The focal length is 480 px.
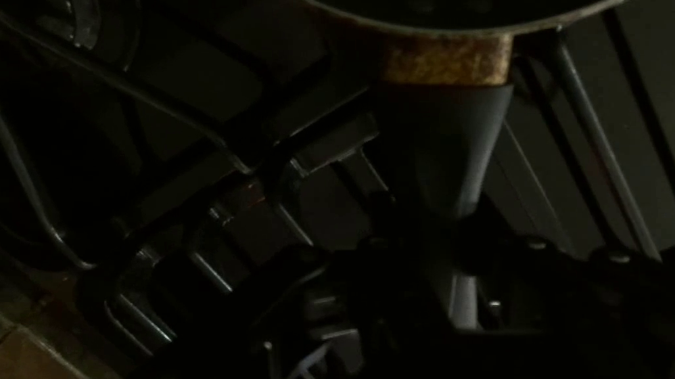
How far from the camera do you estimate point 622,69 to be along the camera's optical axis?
27.6 centimetres

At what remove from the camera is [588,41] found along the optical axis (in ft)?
0.89

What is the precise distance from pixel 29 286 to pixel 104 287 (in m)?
0.09

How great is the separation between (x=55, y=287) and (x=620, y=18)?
38.5cm

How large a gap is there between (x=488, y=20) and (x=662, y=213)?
0.25 meters

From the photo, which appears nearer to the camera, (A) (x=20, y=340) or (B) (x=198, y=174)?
(B) (x=198, y=174)

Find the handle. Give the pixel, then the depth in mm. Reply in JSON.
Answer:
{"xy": [443, 140], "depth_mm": 144}

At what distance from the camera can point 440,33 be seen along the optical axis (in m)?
0.13

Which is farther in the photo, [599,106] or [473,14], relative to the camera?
[599,106]

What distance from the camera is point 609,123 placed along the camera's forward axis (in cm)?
29.1

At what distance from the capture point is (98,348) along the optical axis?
367 mm

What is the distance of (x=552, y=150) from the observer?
0.30 meters

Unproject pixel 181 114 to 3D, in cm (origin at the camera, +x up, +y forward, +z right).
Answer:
(3.0, 19.3, -6.3)

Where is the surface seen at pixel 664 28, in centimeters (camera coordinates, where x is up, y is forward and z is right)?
(8.9, 26.3, 18.0)

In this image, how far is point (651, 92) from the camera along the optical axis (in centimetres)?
28.1

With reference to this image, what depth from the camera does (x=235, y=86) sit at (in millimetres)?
273

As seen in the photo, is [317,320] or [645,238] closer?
[317,320]
